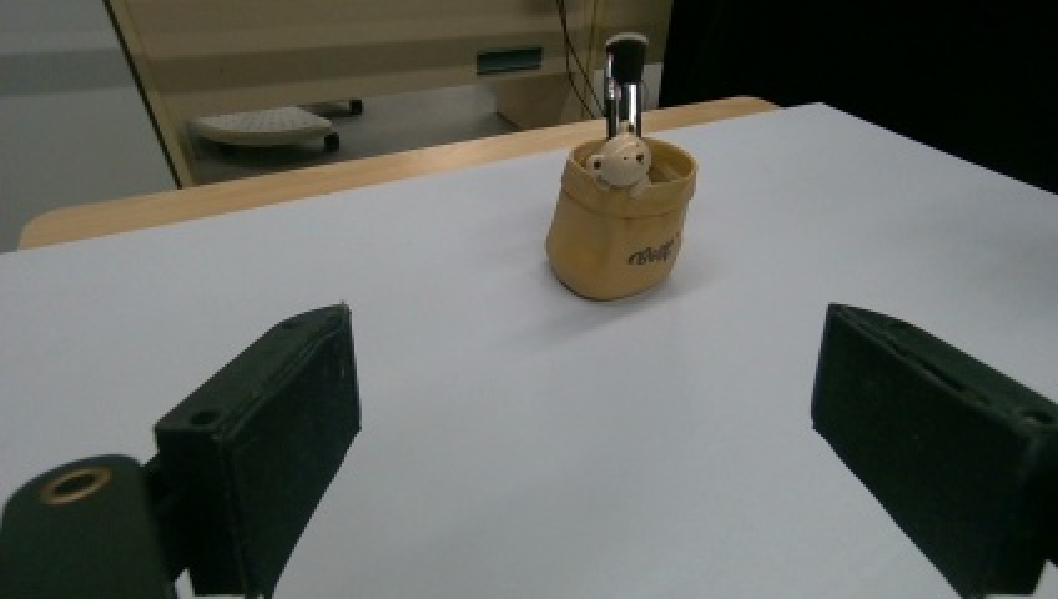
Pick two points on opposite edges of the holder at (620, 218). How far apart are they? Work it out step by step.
Real span: about 7.3 cm
Edge pixels: (557, 204), (679, 233)
Span in pixels = sqrt((679 - 557)^2 + (233 - 204)^2) = 125 px
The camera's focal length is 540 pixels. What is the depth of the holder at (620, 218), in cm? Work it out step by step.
Depth = focal length * real span / span in pixels = 540 * 7.3 / 125 = 31.5 cm
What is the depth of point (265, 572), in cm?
6.7
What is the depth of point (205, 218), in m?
0.39
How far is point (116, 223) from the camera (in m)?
0.40
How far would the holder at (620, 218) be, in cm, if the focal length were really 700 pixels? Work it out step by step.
Depth = focal length * real span / span in pixels = 700 * 7.3 / 125 = 40.9 cm
